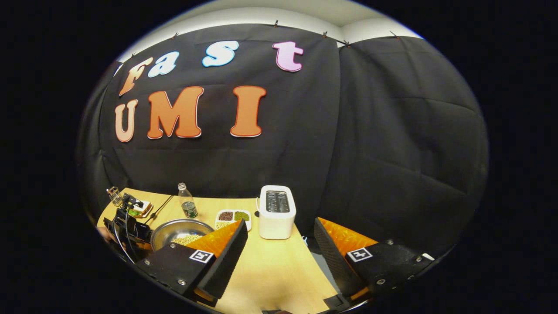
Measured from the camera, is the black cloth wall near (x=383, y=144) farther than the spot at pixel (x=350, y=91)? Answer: Nope
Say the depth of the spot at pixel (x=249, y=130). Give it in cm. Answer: 69.3
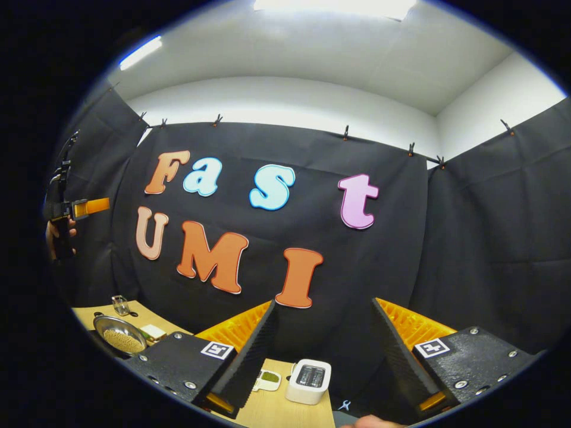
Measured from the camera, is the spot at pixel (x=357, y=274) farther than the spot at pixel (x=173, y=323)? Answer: Nope
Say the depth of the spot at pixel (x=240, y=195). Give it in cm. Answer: 66.2
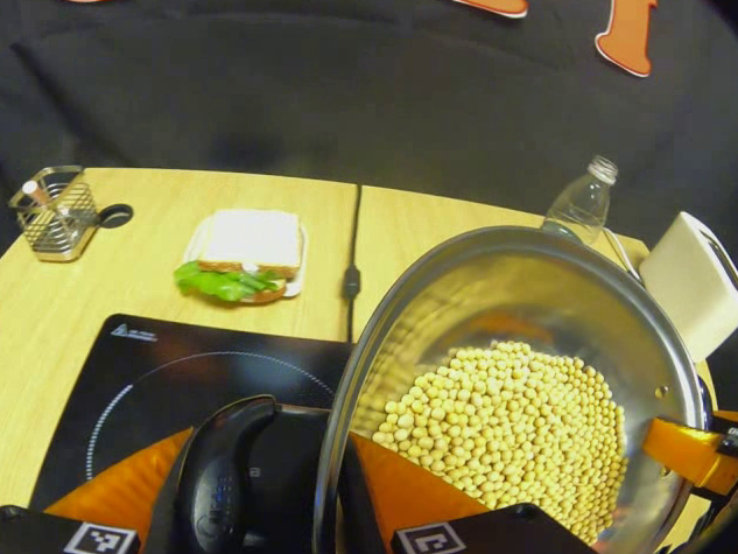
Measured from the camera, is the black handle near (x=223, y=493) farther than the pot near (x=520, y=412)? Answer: Nope
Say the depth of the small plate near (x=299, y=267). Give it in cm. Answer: 42.2
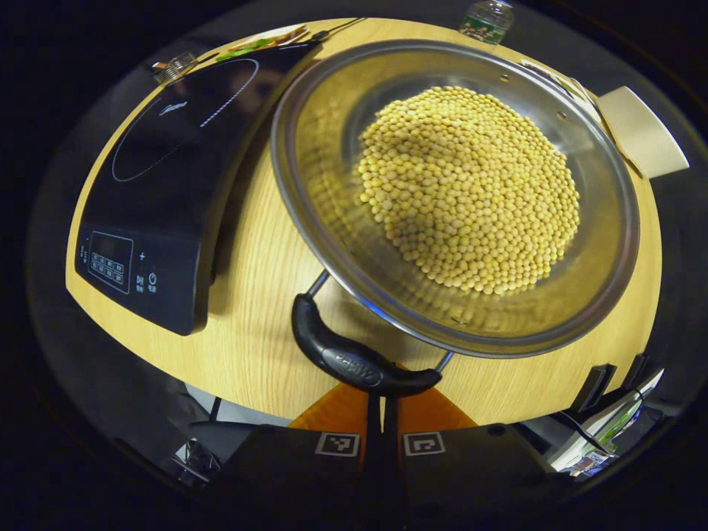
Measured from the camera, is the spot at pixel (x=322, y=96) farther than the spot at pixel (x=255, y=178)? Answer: Nope
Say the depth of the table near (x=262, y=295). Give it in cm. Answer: 14.1
